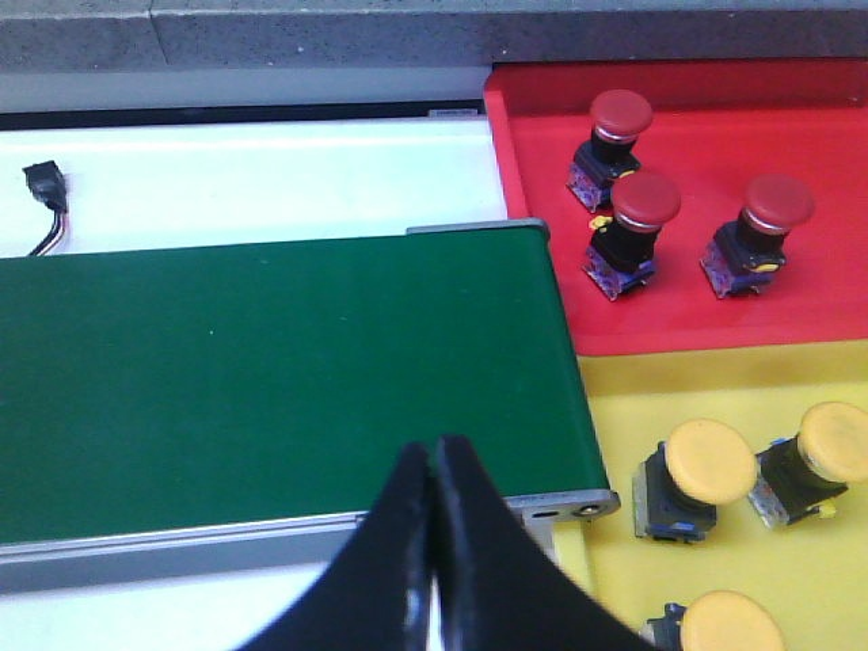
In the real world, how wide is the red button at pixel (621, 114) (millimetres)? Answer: 36 millimetres
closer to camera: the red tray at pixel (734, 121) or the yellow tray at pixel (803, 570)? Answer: The yellow tray
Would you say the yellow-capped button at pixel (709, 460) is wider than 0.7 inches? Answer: Yes
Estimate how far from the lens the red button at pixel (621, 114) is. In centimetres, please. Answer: 40.9 centimetres
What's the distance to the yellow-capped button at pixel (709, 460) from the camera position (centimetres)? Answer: 28.5 centimetres
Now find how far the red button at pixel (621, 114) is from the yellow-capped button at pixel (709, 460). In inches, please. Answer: 8.7 inches
